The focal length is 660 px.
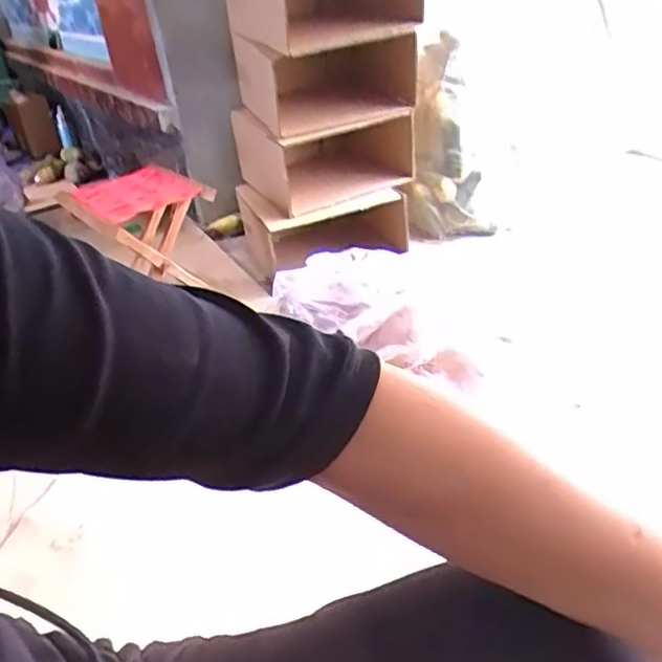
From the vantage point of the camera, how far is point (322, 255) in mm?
1554

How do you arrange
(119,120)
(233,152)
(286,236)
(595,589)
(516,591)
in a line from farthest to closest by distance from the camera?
(119,120), (233,152), (286,236), (516,591), (595,589)

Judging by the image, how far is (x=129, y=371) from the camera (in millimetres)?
253

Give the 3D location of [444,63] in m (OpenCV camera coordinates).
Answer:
(0.339, -0.799, 1.971)

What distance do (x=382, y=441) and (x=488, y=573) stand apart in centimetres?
8.2

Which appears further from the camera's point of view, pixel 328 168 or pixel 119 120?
pixel 119 120

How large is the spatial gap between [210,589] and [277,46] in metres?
1.25

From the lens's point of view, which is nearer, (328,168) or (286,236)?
(286,236)

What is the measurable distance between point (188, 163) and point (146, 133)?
400mm

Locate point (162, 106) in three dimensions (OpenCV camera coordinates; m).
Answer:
(-0.508, -0.679, 1.995)

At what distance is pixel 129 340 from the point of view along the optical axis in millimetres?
252

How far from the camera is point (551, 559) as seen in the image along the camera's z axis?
283 mm

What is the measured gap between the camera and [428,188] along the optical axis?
1879 millimetres

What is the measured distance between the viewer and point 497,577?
1.030ft

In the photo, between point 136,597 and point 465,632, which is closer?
point 465,632

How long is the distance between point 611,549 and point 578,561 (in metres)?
0.01

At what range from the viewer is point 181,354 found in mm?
262

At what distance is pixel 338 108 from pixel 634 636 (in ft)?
5.54

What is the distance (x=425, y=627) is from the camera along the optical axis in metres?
0.34

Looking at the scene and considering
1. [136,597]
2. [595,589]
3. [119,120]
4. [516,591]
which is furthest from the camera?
[119,120]

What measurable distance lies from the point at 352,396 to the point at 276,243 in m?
1.42

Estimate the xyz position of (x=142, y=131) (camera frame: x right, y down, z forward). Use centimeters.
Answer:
(-69.2, -73.5, 243.1)

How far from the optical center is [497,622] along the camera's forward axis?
321 millimetres
